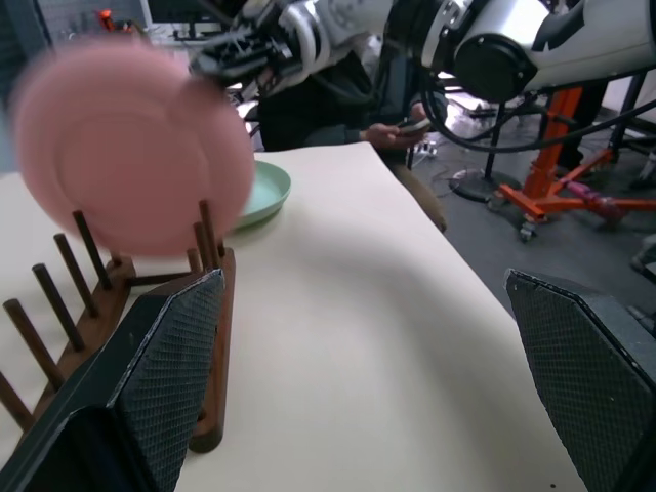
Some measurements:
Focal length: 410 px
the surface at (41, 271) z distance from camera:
0.278 m
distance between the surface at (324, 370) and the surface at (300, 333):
0.045 m
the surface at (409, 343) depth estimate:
0.331 m
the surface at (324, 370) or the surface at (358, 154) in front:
the surface at (324, 370)
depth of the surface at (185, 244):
0.379 m
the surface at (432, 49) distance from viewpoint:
0.323 m
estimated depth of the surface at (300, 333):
0.343 m
